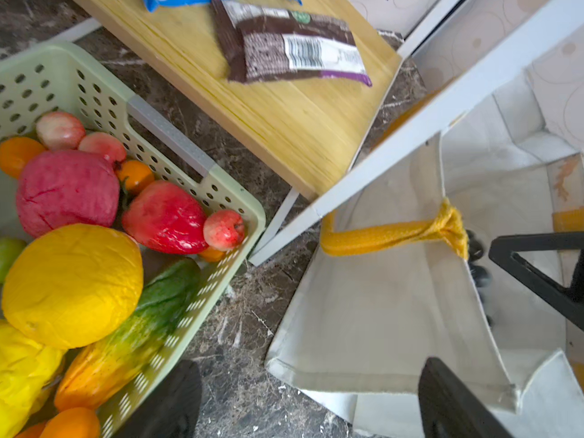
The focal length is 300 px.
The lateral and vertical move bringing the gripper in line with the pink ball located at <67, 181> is 6.7 in to the left and 0.2 in up.
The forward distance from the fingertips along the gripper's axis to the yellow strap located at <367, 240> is 4.5 in.
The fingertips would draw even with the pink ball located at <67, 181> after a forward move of 5.5 in.
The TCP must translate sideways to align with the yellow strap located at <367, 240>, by 1.7 in to the right.
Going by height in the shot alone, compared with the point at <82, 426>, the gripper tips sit higher.
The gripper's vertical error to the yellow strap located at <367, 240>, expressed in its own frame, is 1.0 in down.
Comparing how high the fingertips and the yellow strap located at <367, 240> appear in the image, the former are lower.
